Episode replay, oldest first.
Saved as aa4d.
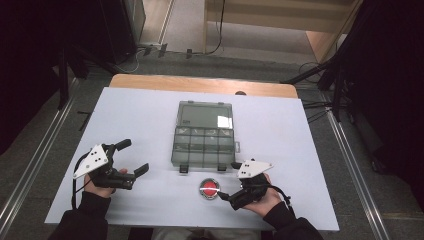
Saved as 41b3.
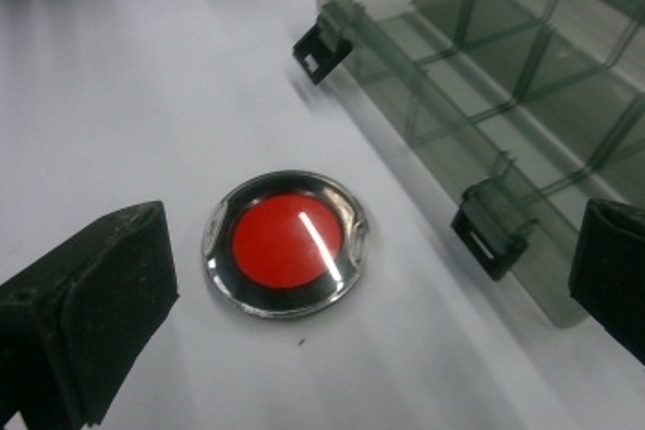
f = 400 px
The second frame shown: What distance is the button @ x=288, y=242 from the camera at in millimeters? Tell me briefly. Somewhere near 148 mm.
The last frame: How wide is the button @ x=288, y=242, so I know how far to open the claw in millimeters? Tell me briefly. Somewhere near 59 mm.
